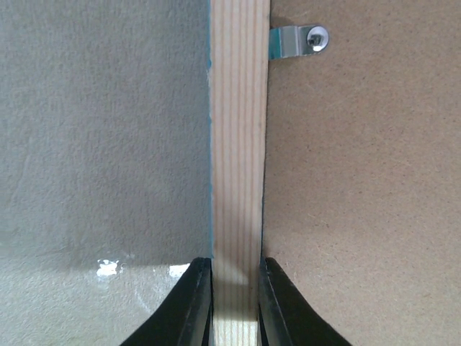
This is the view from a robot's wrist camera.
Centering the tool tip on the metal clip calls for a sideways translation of 1.6 centimeters to the right.
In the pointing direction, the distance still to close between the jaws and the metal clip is 1.5 centimeters.
